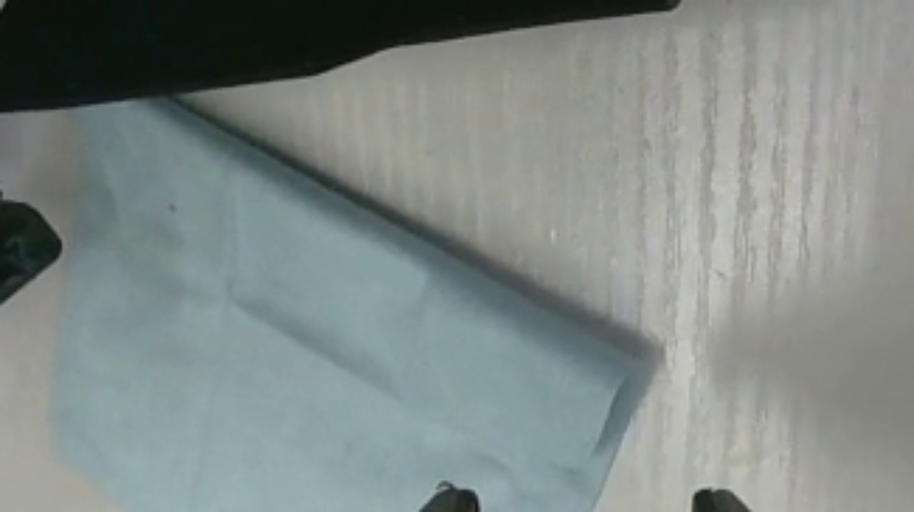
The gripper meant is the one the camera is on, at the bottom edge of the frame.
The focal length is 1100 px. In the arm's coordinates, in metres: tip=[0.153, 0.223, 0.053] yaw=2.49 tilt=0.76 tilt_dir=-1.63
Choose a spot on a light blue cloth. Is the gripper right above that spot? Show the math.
Light blue cloth: at (277, 367)
Going straight down, the gripper lands at: (708, 421)
Gap right in the image: about -0.097 m
Gap up in the image: about -0.002 m
Image right, in the arm's axes = (cos(yaw), sin(yaw)) = (cos(2.49), sin(2.49)) = (-0.795, 0.606)
Image up, in the arm's axes = (-sin(yaw), cos(yaw)) = (-0.606, -0.795)
Move = gap right * image right + gap up * image up = -0.097 * (-0.795, 0.606) + (-0.002) * (-0.606, -0.795) = (0.078, -0.057) m
New position = tip + move = (0.153, 0.223) + (0.078, -0.057) = (0.231, 0.166) m
Distance to move = sqrt(0.078^2 + (-0.057)^2) = 0.097 m
Lined up (within 0.02 m)? 0.097 >= 0.02, so no
